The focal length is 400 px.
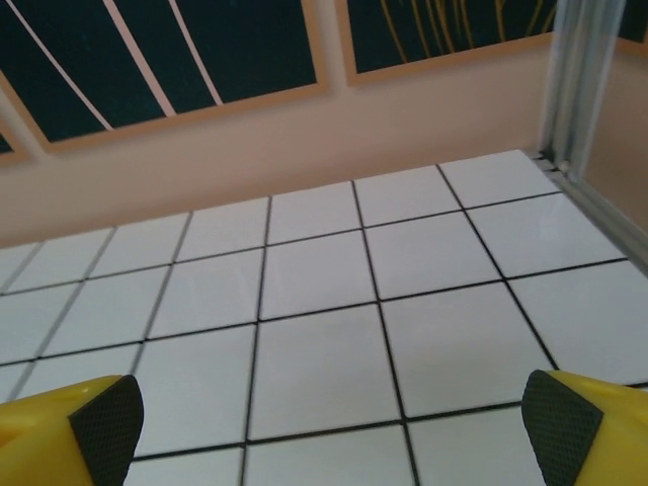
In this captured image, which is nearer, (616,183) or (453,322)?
(453,322)

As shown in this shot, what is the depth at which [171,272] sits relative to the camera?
1.323 feet

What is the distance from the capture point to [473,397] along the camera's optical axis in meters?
0.25

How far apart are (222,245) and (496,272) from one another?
0.27m

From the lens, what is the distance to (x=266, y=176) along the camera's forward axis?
48.9 centimetres

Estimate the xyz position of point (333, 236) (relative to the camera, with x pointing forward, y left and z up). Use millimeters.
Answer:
(399, -10, 11)

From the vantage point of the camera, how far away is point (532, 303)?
29.2 cm

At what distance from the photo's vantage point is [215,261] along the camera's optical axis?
402mm

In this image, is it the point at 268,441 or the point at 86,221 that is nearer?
the point at 268,441

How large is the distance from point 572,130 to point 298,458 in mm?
444

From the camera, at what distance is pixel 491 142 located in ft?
1.57

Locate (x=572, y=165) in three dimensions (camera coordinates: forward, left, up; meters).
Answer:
(0.448, -0.282, 0.093)

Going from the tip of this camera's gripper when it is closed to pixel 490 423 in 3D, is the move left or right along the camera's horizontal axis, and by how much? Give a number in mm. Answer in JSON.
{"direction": "right", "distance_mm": 95}

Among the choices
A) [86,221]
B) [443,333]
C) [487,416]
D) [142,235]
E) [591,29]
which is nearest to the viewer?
[487,416]

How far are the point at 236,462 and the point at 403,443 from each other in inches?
4.00

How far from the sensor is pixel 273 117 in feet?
1.46

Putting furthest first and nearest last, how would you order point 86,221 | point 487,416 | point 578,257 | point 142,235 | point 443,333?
point 86,221 → point 142,235 → point 578,257 → point 443,333 → point 487,416

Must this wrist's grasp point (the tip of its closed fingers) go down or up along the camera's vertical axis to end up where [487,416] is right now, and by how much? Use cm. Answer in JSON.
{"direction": "down", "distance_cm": 6.6}

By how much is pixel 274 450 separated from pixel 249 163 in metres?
0.33

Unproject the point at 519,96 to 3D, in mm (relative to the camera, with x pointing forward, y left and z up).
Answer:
(450, -223, 171)

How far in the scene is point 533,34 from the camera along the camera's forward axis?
1.353 feet

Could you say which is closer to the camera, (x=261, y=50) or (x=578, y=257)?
(x=578, y=257)

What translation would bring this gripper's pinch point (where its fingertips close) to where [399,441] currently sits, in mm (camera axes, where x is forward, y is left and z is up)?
(141, -42, -80)

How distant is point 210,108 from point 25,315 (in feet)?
0.92

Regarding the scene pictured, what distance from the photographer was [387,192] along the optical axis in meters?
0.44

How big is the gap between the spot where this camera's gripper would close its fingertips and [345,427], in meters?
0.17

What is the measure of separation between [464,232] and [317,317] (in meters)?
0.16
